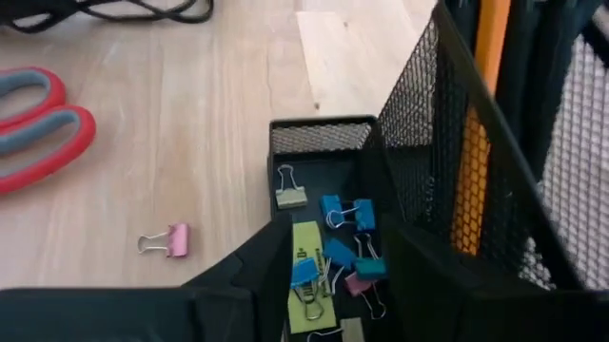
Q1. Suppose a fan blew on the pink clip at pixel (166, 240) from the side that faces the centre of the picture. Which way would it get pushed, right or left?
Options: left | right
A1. left

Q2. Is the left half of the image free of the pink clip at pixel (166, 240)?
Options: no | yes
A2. no

